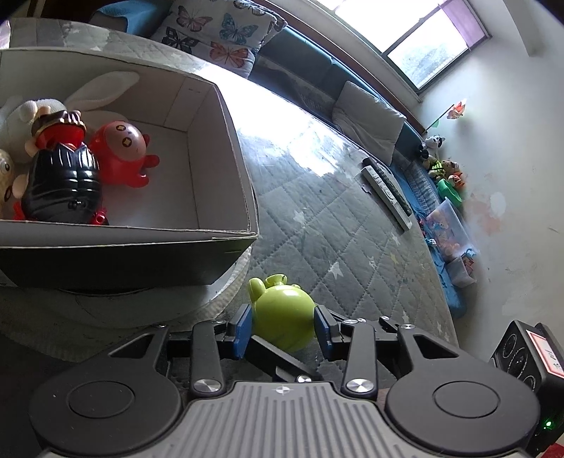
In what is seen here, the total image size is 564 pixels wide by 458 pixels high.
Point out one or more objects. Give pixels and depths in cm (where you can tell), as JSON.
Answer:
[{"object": "grey box", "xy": [225, 116], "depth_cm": 20.0}, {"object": "quilted worktop", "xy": [335, 229], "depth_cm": 33.6}, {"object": "red round toy", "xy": [121, 151], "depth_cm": 14.5}, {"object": "green toy", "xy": [282, 317], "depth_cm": 15.0}, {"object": "white plush", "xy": [25, 116]}]

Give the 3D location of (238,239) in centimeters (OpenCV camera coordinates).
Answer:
(-2.5, -0.4, 14.1)

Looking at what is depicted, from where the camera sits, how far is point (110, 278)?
125 mm

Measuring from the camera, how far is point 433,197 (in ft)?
5.94

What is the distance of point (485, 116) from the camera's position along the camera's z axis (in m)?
1.63

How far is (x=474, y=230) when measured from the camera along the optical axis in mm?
1671

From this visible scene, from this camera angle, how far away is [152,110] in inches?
8.58

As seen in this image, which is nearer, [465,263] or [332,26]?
[465,263]

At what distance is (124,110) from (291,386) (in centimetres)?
27.7

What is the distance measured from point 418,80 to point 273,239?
124.25 inches

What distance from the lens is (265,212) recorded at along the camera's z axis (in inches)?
10.66

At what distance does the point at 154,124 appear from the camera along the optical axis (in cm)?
23.4

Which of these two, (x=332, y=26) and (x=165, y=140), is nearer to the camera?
(x=165, y=140)

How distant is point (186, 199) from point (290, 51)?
5.544 feet

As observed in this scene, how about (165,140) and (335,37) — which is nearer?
(165,140)

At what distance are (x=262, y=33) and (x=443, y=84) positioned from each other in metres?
2.21

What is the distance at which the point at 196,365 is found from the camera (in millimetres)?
71

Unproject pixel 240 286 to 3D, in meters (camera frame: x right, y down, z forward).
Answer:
(-0.035, 0.032, 0.207)
